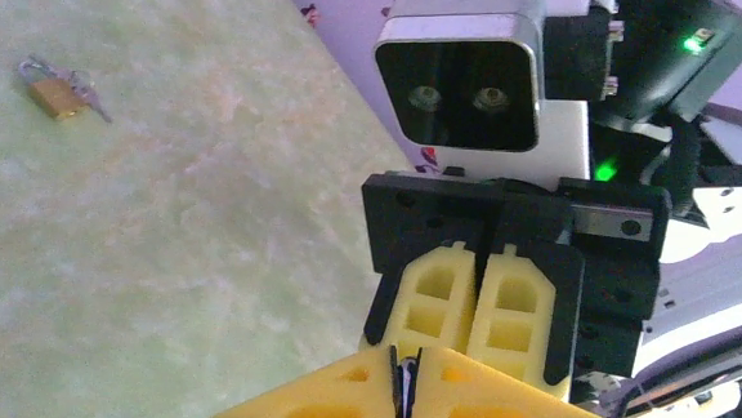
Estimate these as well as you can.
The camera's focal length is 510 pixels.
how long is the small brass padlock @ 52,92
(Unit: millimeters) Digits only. 49
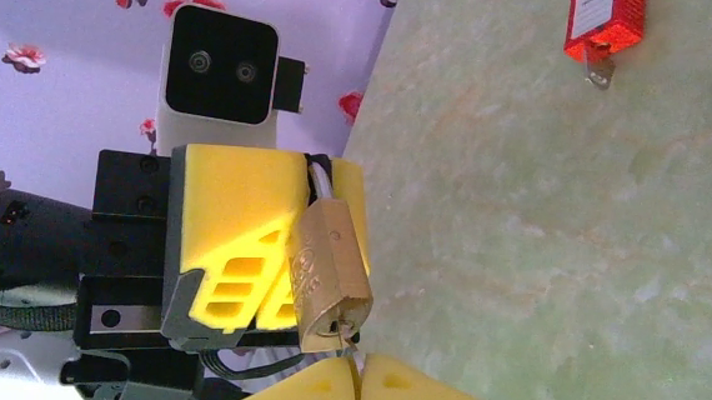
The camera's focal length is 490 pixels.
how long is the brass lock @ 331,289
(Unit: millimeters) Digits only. 42
